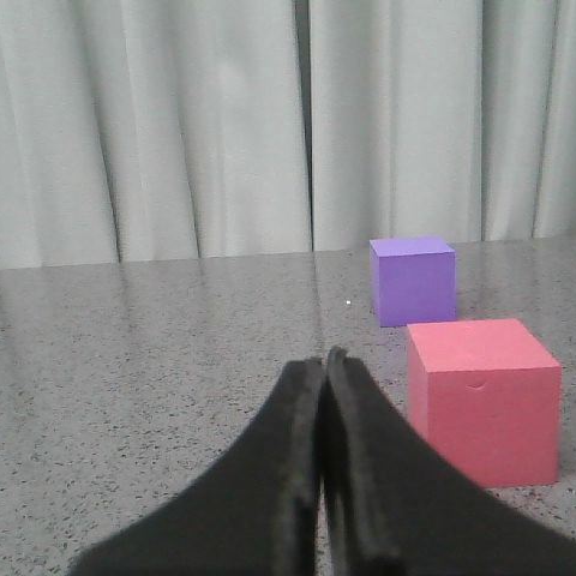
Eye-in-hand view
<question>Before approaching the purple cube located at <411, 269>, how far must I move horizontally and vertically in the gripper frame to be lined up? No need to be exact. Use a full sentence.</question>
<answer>The alignment correction needed for the purple cube located at <411, 269> in the end effector's frame is 7 cm right and 9 cm down.</answer>
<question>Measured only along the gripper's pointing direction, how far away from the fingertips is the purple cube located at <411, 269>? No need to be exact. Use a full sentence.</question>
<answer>The purple cube located at <411, 269> lies ahead of the gripper tips, along the gripper axis, by 34 cm.</answer>
